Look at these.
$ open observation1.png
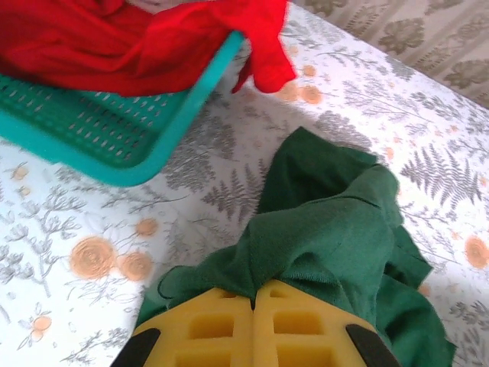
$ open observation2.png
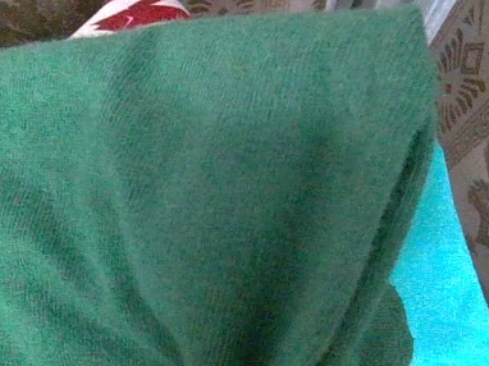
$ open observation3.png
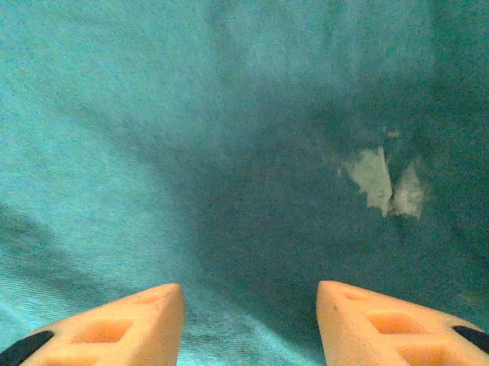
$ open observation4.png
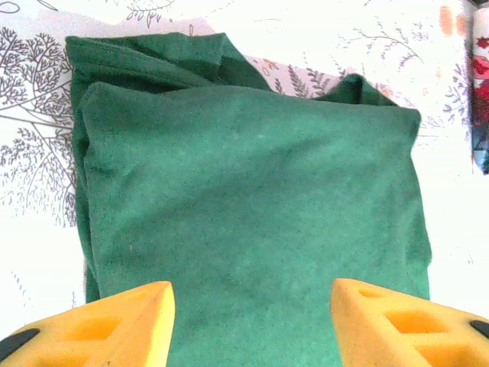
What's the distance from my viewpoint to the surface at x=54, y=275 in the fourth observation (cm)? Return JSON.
{"answer_cm": 14.0}
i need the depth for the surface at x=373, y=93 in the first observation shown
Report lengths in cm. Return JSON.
{"answer_cm": 45.2}
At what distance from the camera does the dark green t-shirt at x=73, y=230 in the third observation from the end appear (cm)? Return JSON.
{"answer_cm": 10.7}
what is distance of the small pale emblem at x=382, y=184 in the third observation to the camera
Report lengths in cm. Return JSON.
{"answer_cm": 9.1}
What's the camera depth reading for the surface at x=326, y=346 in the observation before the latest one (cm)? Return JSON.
{"answer_cm": 8.5}
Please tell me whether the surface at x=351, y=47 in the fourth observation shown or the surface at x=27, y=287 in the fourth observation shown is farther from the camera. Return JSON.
{"answer": "surface at x=351, y=47 in the fourth observation shown"}
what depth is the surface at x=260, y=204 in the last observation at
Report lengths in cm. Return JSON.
{"answer_cm": 16.7}
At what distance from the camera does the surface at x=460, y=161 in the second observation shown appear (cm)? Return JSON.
{"answer_cm": 23.6}
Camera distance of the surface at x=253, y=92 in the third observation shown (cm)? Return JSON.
{"answer_cm": 9.9}
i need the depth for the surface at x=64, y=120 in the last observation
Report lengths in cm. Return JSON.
{"answer_cm": 14.1}
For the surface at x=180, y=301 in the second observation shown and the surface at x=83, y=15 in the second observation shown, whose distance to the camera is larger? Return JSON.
{"answer": "surface at x=83, y=15 in the second observation shown"}
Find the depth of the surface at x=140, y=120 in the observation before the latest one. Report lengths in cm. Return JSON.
{"answer_cm": 10.5}
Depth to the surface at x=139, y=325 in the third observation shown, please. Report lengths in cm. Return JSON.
{"answer_cm": 6.6}
